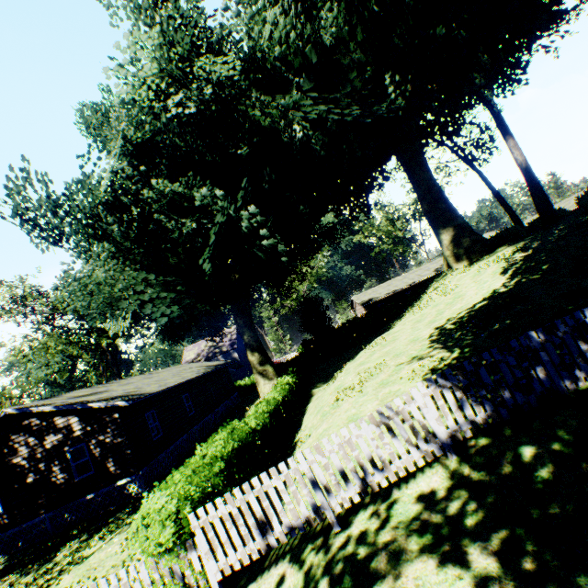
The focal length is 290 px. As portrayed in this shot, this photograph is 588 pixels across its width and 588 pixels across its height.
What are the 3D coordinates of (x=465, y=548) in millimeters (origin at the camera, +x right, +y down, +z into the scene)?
(2343, 3473, 4020)

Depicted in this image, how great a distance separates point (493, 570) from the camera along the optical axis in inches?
142

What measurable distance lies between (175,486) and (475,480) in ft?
20.7

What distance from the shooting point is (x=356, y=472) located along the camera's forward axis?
5.48 meters

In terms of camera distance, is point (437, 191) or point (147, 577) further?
point (437, 191)

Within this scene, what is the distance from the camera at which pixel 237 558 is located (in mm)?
5418

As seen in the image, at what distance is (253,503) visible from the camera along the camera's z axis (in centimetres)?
552

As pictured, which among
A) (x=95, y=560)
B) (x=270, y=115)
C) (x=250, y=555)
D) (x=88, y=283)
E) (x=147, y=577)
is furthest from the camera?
(x=88, y=283)

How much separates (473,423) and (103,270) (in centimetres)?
1913

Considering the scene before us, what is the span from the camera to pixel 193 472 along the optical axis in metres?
7.40

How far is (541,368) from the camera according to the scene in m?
5.52

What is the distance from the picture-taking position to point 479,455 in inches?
204

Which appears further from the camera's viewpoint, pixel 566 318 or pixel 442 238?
pixel 442 238

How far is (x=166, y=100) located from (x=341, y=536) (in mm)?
16939

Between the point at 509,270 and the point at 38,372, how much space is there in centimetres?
10471

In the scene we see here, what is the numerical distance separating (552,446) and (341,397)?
7.51 metres

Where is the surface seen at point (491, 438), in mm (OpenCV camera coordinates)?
(3590, 2636, 5355)

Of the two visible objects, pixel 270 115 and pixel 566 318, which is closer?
pixel 566 318

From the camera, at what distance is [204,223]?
15.5 m

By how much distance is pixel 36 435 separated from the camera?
1530cm

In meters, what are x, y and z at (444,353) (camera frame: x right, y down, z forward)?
(5.04, 1.99, 9.87)

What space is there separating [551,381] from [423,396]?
244 centimetres

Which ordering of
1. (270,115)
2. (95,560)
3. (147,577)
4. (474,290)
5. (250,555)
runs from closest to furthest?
(147,577)
(250,555)
(95,560)
(474,290)
(270,115)
